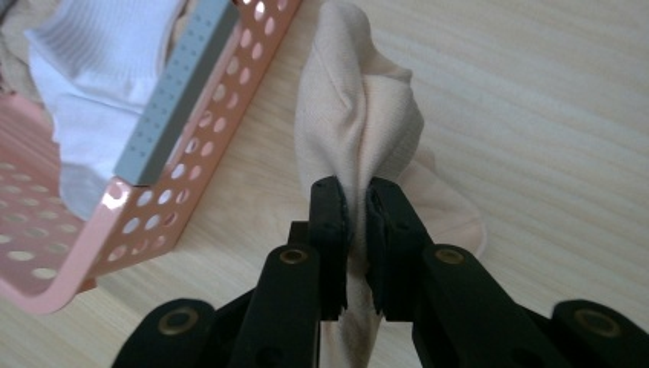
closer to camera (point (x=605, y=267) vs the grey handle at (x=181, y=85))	grey handle at (x=181, y=85)
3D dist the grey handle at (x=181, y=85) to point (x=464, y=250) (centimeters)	11
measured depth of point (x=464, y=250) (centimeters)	8
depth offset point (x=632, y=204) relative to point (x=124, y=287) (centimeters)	-5
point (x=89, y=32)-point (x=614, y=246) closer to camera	point (x=614, y=246)
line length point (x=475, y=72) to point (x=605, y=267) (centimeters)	12
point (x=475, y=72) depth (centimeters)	18
